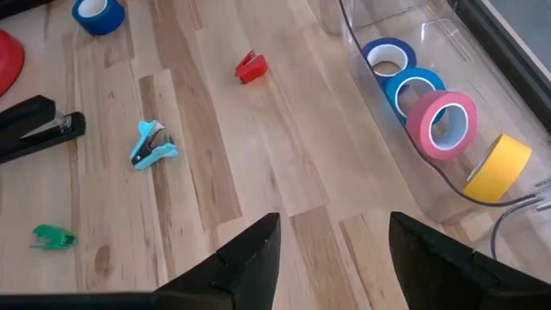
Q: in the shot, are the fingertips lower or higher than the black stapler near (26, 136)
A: lower
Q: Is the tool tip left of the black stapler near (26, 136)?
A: no
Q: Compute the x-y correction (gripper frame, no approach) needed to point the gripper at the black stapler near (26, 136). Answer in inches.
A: left: 13.7 in / down: 1.3 in
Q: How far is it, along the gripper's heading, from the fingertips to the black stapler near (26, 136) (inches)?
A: 10.2 in
